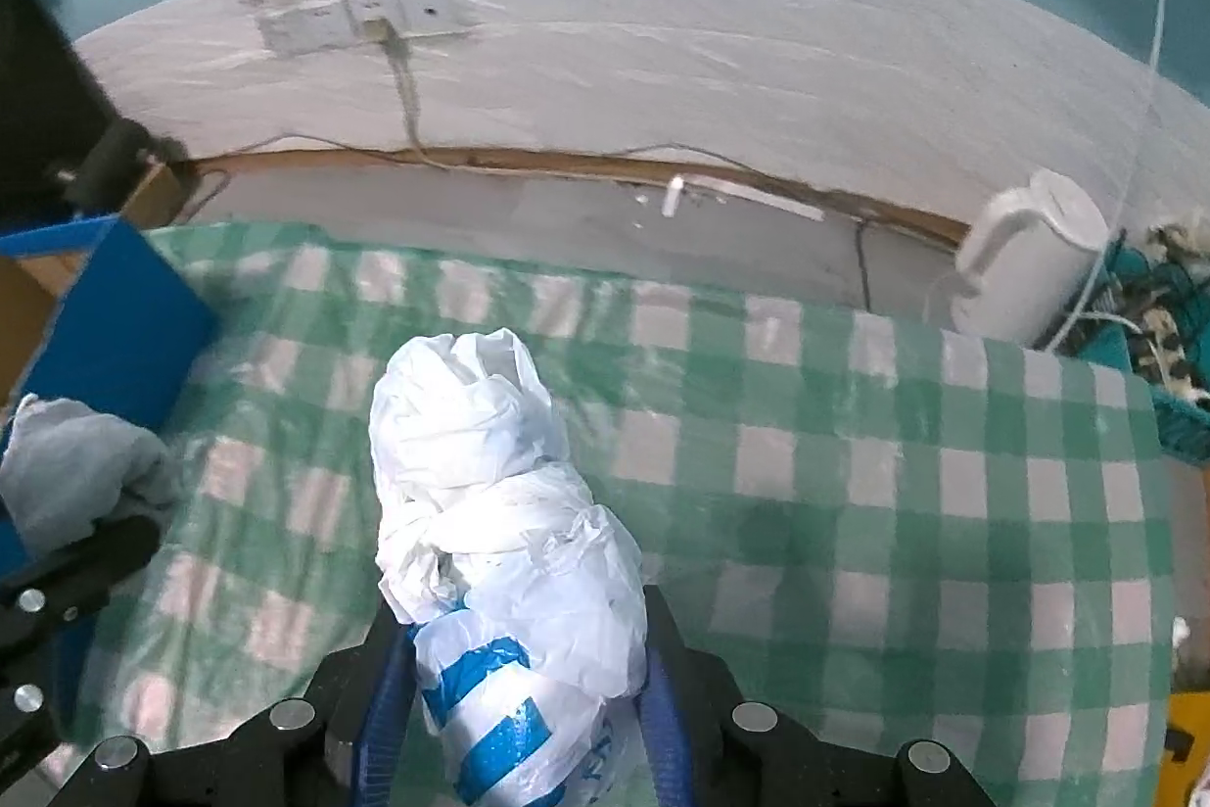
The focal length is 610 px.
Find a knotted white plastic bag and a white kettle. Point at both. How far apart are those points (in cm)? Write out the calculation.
Knotted white plastic bag: pixel (518, 579), depth ≈ 9.4 cm
White kettle: pixel (1024, 257), depth ≈ 49.2 cm
Difference in the image plane ≈ 63.1 cm
Depth difference = 49.2 − 9.4 = 39.8 cm
Total distance = √(difference in the image plane² + depth difference²) = √(63.1² + 39.8²) = 74.6 cm
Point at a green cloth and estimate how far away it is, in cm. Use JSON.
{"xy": [915, 530], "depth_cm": 25.6}
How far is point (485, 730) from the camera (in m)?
0.086
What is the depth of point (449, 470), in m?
0.102
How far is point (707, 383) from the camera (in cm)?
29.6
